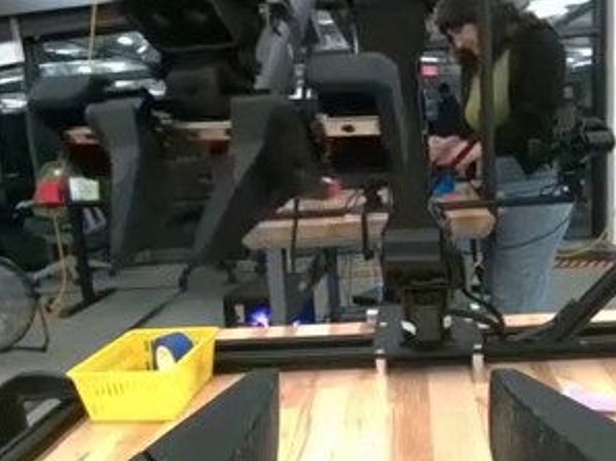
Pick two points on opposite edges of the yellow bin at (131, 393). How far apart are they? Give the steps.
True size ≈ 15.1 cm
Opposite edges: (71, 378), (211, 372)
Size in the image = √((211 − 71)² + (378 − 372)²) = 140 px
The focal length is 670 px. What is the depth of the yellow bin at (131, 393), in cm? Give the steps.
Depth = focal length × true size / size in the image = 670 × 15.1 / 140 = 72.3 cm
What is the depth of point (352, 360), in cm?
77.8
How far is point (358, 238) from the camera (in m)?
2.042
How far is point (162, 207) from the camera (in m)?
0.327
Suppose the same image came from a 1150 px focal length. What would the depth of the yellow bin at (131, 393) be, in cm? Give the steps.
Depth = focal length × true size / size in the image = 1150 × 15.1 / 140 = 124.0 cm
